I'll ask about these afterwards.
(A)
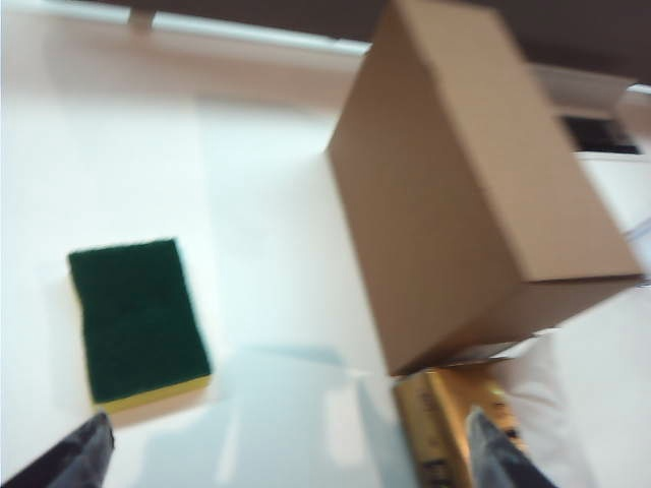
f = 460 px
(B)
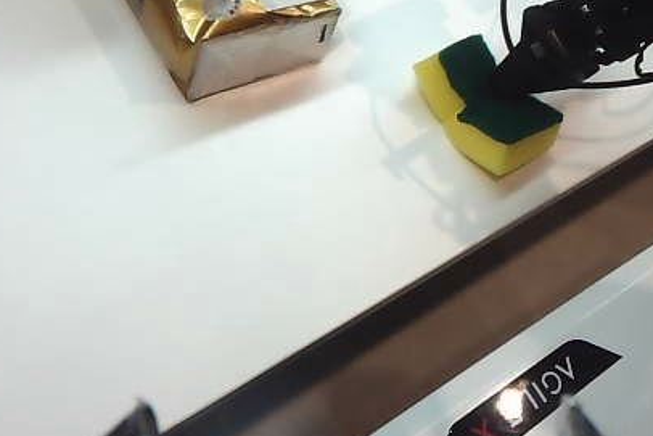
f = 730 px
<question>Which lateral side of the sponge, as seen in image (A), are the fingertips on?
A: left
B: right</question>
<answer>B</answer>
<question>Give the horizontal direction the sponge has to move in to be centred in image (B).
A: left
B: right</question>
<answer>A</answer>
